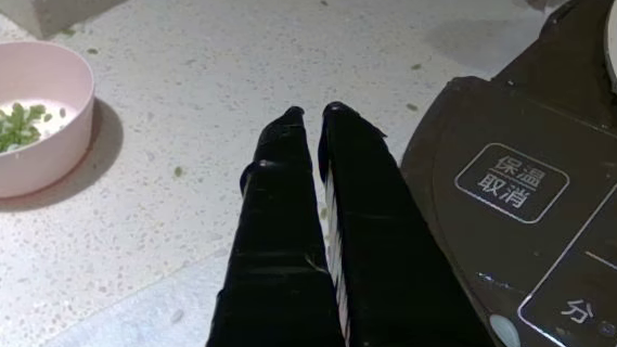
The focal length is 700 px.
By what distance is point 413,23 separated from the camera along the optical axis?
568 millimetres

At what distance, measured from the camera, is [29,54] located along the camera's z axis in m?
0.471

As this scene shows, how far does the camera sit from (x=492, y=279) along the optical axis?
15.4 centimetres

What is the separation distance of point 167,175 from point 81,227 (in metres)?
0.064

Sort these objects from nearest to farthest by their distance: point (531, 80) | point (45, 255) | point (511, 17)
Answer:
point (531, 80) → point (45, 255) → point (511, 17)

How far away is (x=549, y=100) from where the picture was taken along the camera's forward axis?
0.249m

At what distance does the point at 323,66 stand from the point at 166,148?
14.0 centimetres

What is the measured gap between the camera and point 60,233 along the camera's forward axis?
0.407 metres

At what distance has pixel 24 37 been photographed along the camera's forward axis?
1.793 ft

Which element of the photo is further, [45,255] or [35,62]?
[35,62]

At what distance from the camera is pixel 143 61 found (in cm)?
53.0

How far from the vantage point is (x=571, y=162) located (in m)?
0.172

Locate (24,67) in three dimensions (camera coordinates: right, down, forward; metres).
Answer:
(-0.200, -0.074, 0.475)

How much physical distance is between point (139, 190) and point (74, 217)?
0.043 m

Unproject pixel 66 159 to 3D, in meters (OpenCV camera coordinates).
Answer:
(-0.150, -0.008, 0.421)

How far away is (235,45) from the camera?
54.5cm

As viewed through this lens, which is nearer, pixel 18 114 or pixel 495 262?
pixel 495 262

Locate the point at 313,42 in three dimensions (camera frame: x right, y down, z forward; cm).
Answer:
(0.3, -10.2, 54.8)

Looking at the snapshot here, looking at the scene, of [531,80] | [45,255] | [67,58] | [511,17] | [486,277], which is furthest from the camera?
[511,17]

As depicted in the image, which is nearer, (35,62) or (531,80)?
(531,80)

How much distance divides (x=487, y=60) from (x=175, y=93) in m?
0.235

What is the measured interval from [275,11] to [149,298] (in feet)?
0.983

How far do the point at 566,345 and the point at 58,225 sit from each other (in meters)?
0.337
